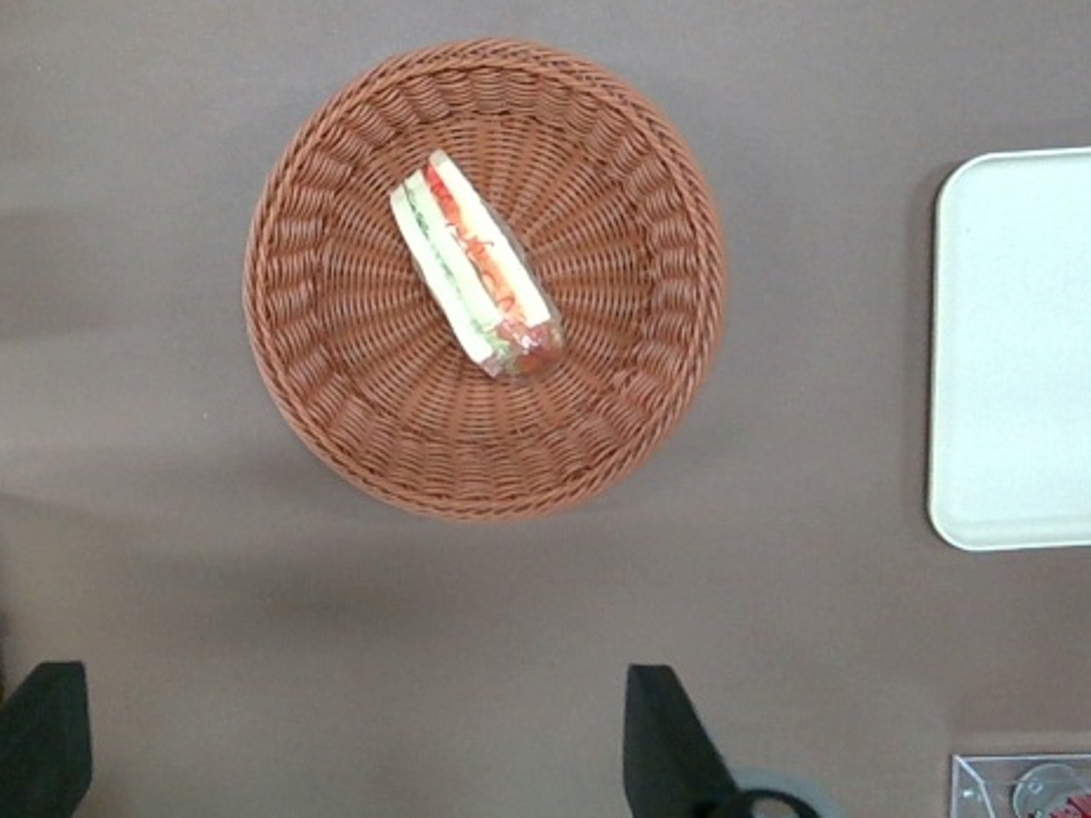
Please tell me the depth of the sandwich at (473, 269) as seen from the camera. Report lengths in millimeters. 508 mm.
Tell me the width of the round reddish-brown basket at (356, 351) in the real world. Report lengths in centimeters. 29.3 cm.
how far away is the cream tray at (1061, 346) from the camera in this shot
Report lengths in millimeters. 600 mm.
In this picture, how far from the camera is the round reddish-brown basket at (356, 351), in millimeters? 609 mm.
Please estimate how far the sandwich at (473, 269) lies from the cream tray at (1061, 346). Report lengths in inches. 16.0 in.
